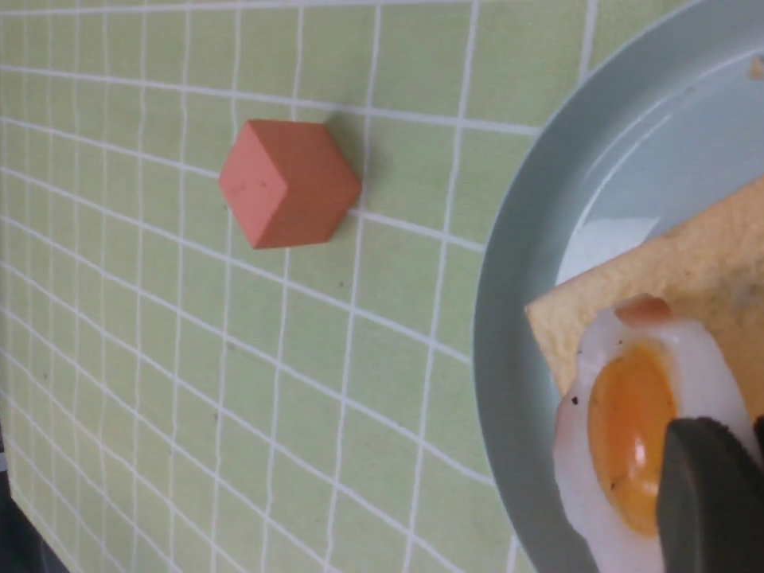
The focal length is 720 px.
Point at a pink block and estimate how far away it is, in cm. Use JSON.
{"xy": [288, 180], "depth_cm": 26.5}
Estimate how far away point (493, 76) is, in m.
0.236
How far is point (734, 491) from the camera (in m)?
0.091
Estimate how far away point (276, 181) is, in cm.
26.7
